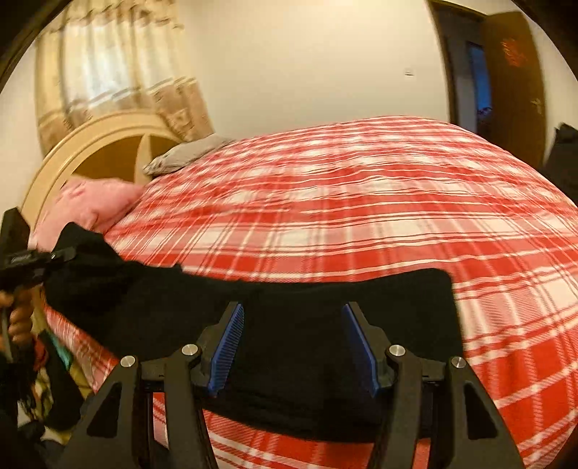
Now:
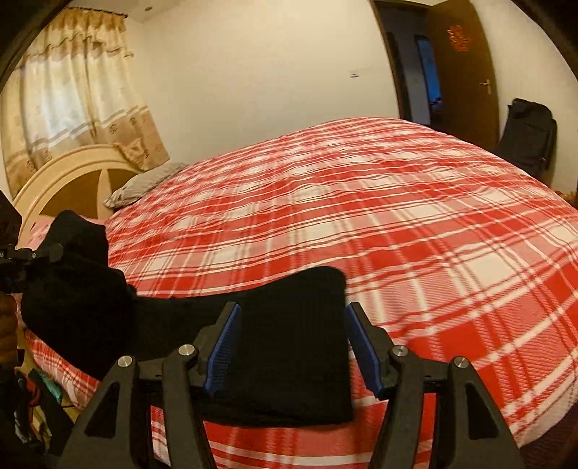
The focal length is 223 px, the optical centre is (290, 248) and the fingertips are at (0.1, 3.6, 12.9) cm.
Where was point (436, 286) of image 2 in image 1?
[524, 302]
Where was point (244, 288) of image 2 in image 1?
[324, 279]
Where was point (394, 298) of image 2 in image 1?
[493, 309]
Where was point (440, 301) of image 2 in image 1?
[529, 318]
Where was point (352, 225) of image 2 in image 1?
[438, 227]
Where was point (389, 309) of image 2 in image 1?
[490, 320]
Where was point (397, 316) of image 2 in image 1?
[498, 328]
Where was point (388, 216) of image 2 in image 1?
[469, 224]
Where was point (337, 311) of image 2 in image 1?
[444, 317]
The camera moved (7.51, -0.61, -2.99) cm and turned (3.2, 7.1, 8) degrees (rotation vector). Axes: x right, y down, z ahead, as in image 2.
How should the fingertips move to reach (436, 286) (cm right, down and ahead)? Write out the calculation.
Match in image 1: (524, 302)
Lens distortion: too large to triangulate
Depth ≈ 16.4 cm
Right of the camera ≈ 12.9 cm
Down from the camera ≈ 3.3 cm
From the fingertips = (right, down, depth) - fingertips = (12.9, 3.3, 16.4) - (0.1, 3.6, 12.9) = (12.8, -0.3, 3.5) cm
Between the fingers? no
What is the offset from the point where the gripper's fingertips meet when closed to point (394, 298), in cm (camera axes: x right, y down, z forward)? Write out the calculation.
Match in image 1: (493, 309)
Lens distortion: too large to triangulate
Depth ≈ 17.7 cm
Right of the camera ≈ 9.1 cm
Down from the camera ≈ 4.4 cm
From the fingertips = (right, down, depth) - fingertips = (9.1, 4.4, 17.7) - (0.1, 3.6, 12.9) = (9.0, 0.8, 4.8) cm
Between the fingers? no
